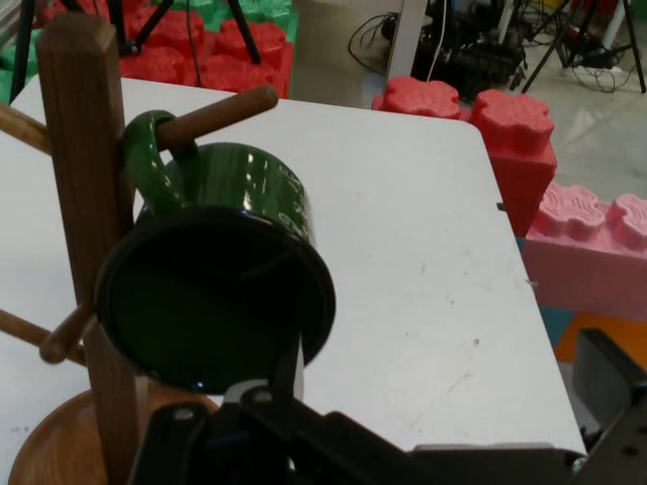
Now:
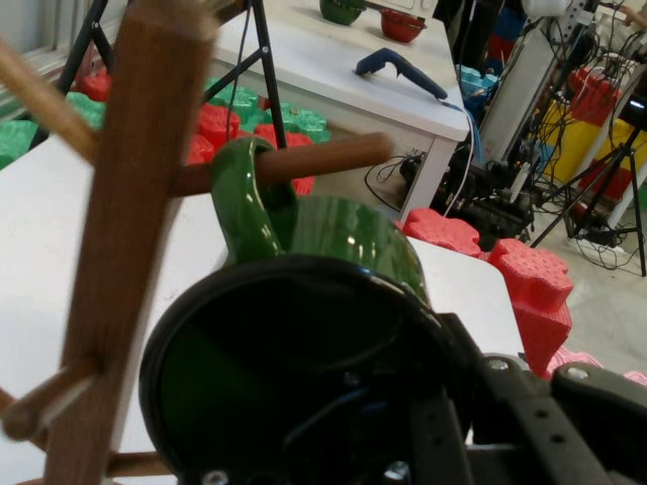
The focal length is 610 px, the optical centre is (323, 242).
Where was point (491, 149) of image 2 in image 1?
out of view
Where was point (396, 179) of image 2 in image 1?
[379, 42]
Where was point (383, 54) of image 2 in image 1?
out of view
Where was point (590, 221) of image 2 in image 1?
[585, 45]
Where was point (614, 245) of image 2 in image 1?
[610, 66]
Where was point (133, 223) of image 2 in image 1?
[94, 195]
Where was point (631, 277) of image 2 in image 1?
[630, 96]
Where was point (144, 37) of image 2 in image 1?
[57, 59]
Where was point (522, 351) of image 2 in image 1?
[500, 200]
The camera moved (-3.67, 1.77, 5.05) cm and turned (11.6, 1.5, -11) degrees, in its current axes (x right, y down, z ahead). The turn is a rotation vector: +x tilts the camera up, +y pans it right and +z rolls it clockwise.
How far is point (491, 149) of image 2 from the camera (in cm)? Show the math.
Match in image 1: out of view, so can't triangulate
Depth by eye: about 214.8 cm
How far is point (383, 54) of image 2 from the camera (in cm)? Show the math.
Match in image 1: out of view, so can't triangulate
Depth by eye: about 137.9 cm
